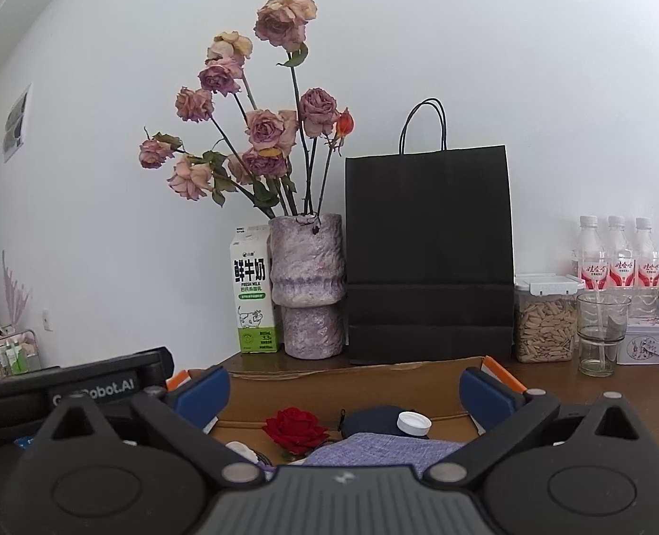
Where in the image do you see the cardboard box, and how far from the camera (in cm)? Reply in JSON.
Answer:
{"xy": [345, 387], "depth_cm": 34.7}

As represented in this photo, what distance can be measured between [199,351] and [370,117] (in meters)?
0.660

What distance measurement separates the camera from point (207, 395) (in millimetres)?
105

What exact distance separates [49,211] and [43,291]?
1.129 ft

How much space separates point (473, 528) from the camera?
3.8cm

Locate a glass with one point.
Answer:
(599, 337)

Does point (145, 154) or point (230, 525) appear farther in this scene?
point (145, 154)

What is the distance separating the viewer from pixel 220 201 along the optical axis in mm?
558

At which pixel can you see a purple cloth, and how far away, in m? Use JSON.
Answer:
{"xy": [369, 451], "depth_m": 0.218}

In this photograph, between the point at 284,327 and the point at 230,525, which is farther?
the point at 284,327

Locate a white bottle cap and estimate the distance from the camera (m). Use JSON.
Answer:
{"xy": [414, 423], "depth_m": 0.275}

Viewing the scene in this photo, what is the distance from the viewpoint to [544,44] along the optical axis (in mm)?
479

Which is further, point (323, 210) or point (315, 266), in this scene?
point (323, 210)

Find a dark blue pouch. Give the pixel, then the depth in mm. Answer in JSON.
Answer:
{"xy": [369, 420], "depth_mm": 309}

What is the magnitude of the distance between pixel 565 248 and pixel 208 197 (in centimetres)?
73.4

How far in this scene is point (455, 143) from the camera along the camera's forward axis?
1.860 feet

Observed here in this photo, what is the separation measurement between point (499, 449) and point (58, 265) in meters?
1.457

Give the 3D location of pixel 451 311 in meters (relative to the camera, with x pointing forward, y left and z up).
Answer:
(0.496, -0.179, -0.064)

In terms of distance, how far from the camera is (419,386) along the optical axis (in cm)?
34.2

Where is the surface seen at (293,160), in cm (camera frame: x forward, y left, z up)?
(58.4, 6.3, 18.3)

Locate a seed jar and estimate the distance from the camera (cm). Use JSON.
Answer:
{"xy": [547, 320], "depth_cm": 44.6}

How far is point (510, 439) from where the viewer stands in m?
0.061

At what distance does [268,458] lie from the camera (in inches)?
11.73
